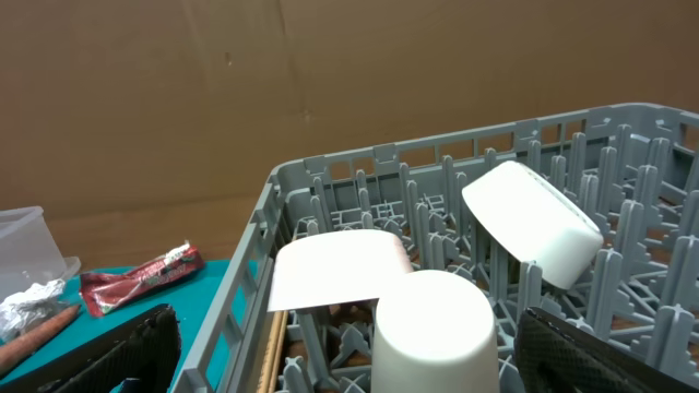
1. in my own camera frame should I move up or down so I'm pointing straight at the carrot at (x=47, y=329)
down
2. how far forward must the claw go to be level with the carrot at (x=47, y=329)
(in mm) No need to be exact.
210
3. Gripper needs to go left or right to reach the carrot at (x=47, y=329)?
left
